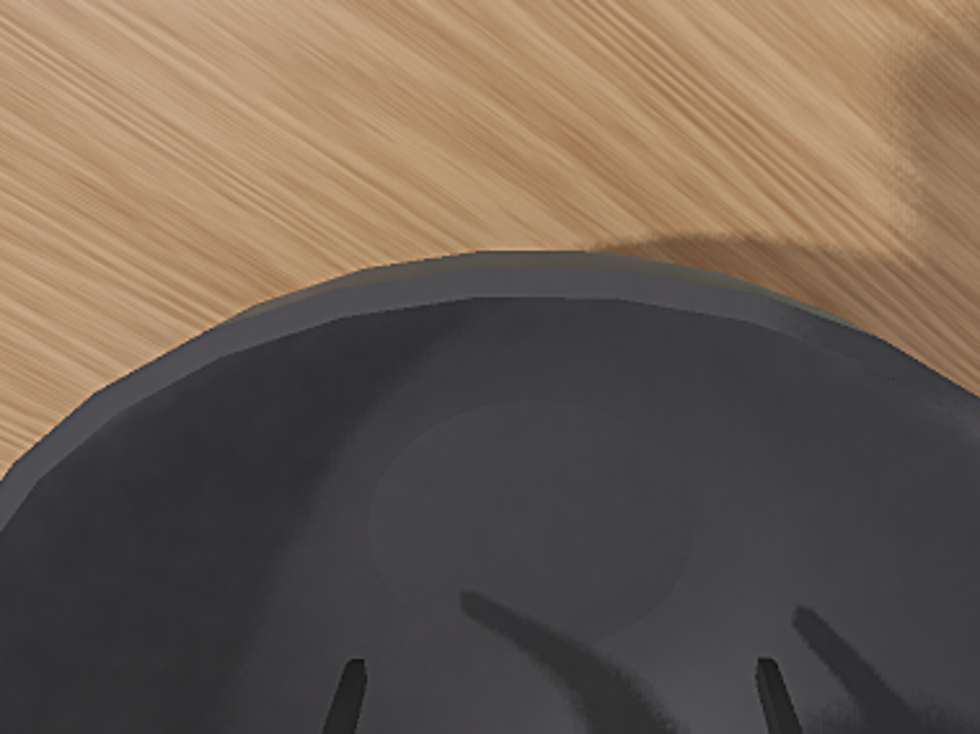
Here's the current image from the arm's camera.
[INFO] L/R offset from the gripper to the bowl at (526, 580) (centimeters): left by 0.7
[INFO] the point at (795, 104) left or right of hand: right
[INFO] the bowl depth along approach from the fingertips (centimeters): 2.7
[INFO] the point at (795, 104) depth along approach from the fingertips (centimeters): 3.2
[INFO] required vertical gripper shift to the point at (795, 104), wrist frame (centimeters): up by 8.7
